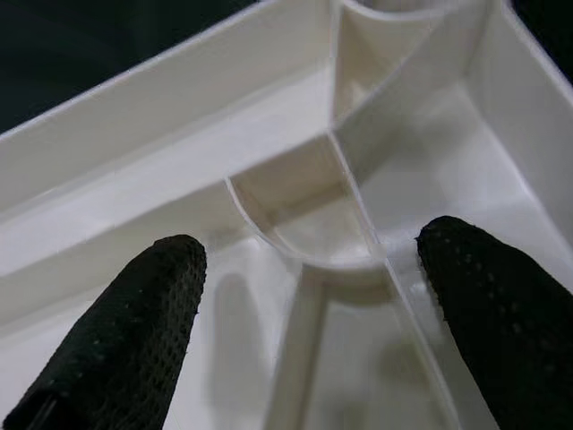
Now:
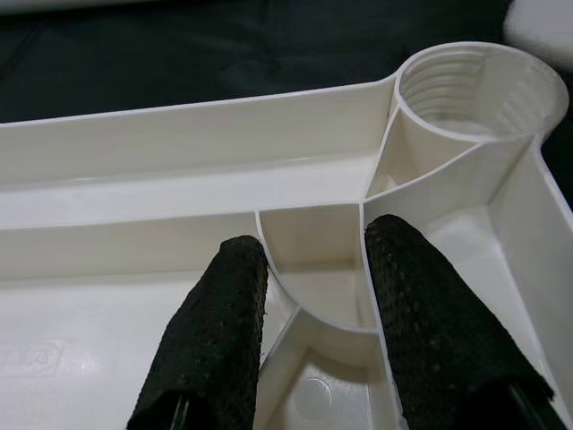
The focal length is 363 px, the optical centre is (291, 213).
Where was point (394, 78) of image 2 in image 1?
out of view
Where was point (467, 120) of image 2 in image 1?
out of view
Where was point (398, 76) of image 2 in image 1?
out of view
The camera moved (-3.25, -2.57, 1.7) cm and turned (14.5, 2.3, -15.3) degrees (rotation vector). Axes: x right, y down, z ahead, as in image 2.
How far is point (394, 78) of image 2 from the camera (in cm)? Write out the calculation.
Match in image 1: out of view, so can't triangulate
Estimated depth ≈ 12.6 cm
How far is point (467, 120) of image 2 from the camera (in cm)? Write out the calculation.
Match in image 1: out of view, so can't triangulate
Estimated depth ≈ 14.2 cm
